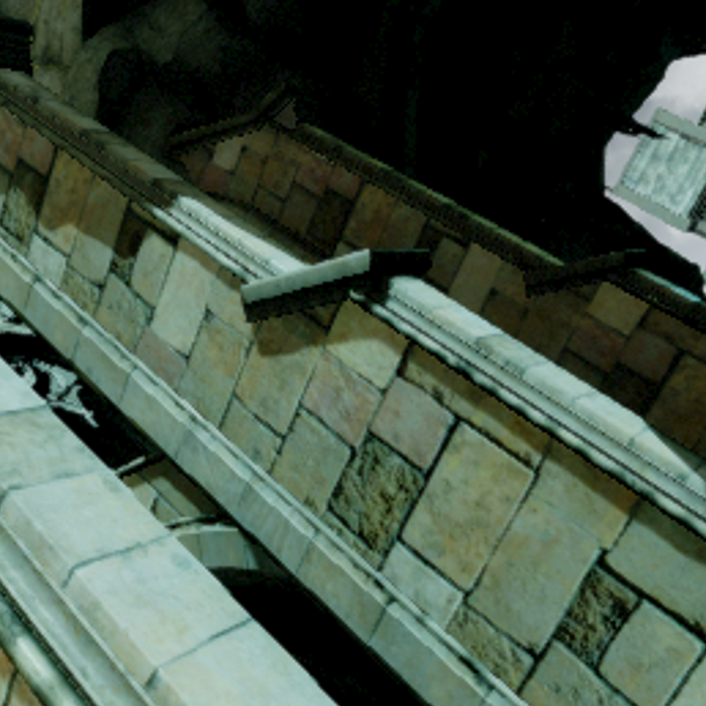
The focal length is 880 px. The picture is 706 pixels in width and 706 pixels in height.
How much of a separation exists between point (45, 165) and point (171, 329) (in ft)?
8.52

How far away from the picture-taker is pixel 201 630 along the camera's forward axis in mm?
2776

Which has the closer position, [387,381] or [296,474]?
[387,381]

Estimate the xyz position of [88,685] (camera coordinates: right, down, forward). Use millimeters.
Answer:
(-794, 984, 2591)

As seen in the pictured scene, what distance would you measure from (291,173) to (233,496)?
8002 mm

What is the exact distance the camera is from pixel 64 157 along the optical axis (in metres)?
9.00

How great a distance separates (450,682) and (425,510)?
128cm

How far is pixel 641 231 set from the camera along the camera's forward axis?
968 inches

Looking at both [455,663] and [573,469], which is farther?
[455,663]

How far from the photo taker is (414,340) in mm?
6664

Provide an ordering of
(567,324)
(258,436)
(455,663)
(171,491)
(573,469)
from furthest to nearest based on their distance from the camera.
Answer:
(567,324) > (171,491) > (258,436) > (455,663) > (573,469)

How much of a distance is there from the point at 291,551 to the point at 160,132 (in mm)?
10835

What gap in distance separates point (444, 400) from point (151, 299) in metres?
3.29

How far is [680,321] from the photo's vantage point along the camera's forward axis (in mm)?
11352

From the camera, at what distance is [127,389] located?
28.2 ft

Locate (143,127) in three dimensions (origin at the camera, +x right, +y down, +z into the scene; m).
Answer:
(-4.04, -4.33, 16.24)

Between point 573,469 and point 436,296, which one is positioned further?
point 436,296

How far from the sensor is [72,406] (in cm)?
1482

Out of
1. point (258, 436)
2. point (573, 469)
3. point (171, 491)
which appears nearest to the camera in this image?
point (573, 469)

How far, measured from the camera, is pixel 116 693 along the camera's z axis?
2.60m

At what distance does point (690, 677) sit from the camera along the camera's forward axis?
5.84 metres

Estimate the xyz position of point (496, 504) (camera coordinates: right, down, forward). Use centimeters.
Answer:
(101, 108, 650)

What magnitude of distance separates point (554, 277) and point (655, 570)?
6668mm
